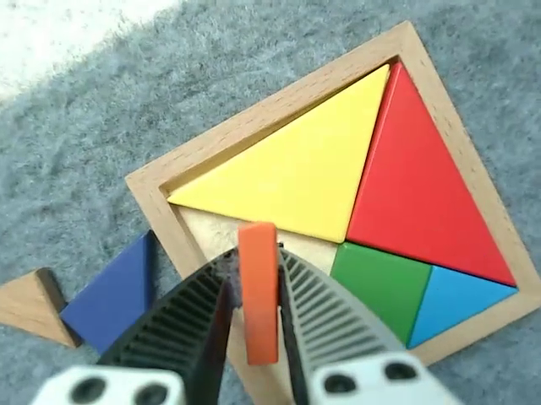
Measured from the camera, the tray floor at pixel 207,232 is 0.148 meters away.
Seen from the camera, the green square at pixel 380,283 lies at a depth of 0.142 meters.
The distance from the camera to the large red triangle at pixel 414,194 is 0.140 meters.
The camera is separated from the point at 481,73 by 0.147 meters.
